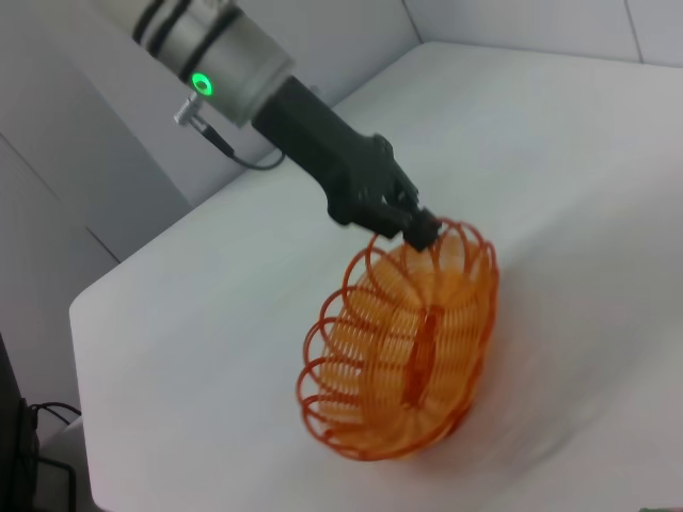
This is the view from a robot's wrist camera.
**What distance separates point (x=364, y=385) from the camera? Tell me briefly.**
494mm, roughly.

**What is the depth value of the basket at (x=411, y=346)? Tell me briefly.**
Somewhere near 502mm.

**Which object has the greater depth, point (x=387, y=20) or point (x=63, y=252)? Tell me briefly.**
I'd go with point (x=63, y=252).

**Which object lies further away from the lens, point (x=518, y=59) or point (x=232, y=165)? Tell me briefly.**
That would be point (x=232, y=165).

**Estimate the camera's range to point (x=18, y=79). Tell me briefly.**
That's 1332mm.

